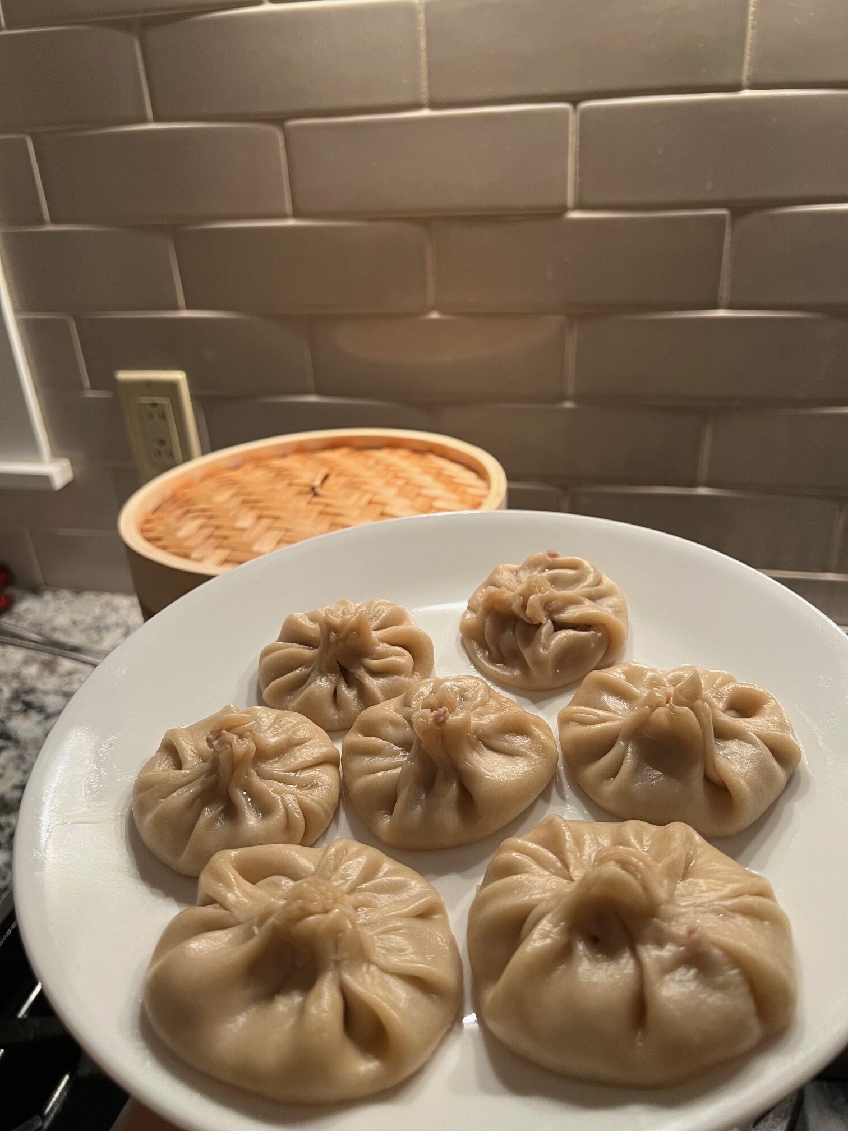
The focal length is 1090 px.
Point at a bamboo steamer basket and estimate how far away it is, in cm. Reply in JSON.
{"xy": [291, 500], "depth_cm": 74.6}
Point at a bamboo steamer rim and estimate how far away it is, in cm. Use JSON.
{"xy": [291, 445], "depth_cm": 83.5}
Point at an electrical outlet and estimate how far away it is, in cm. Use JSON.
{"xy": [157, 418], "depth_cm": 92.2}
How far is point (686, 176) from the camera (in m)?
0.749
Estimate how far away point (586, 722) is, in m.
0.559
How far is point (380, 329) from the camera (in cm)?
85.2
